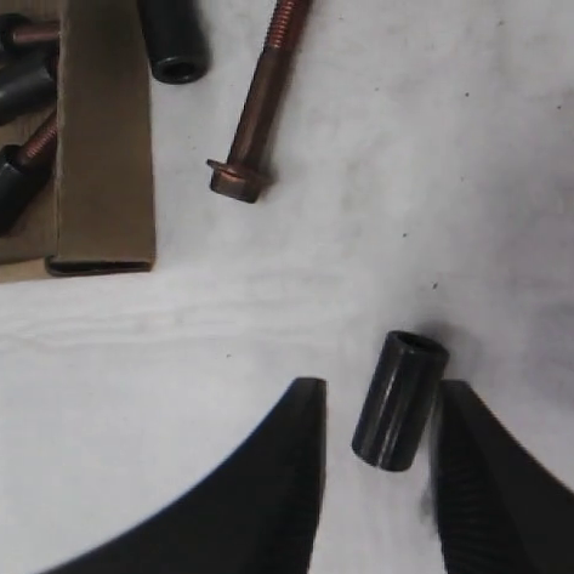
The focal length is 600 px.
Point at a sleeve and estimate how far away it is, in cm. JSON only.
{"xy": [399, 398], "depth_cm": 15.3}
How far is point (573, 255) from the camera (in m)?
0.15
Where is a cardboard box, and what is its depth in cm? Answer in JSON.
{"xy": [101, 147], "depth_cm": 19.2}
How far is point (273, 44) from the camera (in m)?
0.18
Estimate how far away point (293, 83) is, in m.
0.19
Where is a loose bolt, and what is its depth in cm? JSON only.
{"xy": [261, 111], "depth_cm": 17.9}
